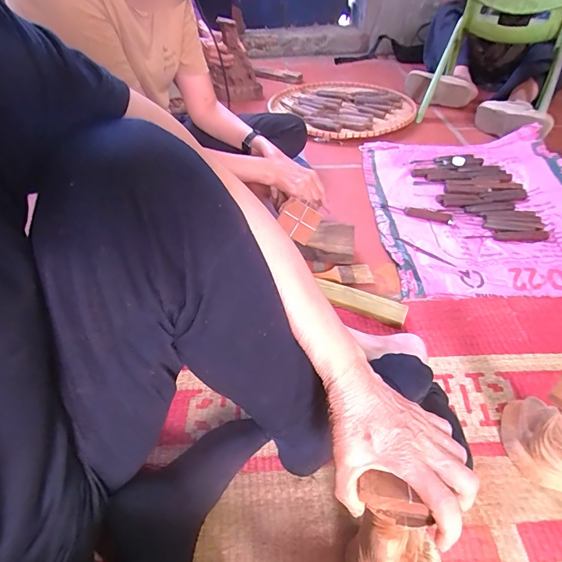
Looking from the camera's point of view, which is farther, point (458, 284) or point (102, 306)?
point (458, 284)

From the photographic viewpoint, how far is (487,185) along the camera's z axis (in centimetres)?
93.1

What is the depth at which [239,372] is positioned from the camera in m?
0.294

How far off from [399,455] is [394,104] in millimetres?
1240

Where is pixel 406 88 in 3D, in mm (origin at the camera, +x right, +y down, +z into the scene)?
(440, -675, 1313)

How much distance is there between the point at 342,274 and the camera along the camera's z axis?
73.0cm

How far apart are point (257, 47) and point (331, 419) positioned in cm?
177.8

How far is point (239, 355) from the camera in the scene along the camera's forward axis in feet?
0.923

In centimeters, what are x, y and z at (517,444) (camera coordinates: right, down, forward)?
(30.4, 21.0, 48.2)

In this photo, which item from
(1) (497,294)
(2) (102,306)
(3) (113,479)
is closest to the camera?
(2) (102,306)

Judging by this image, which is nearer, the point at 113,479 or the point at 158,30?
the point at 113,479

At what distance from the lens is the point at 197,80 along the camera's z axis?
2.767ft

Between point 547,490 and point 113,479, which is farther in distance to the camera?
point 547,490

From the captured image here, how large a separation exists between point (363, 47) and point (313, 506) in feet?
5.854

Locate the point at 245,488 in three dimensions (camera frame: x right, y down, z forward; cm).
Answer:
(-4.5, 26.2, 47.3)

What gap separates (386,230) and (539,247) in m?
0.305

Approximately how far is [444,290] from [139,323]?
604 mm

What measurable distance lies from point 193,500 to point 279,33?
1.903 metres

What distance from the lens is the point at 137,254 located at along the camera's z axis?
21.0cm

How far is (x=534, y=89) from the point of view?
3.551 ft

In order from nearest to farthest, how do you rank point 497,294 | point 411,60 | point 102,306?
point 102,306 → point 497,294 → point 411,60

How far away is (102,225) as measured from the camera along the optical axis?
20.3 centimetres
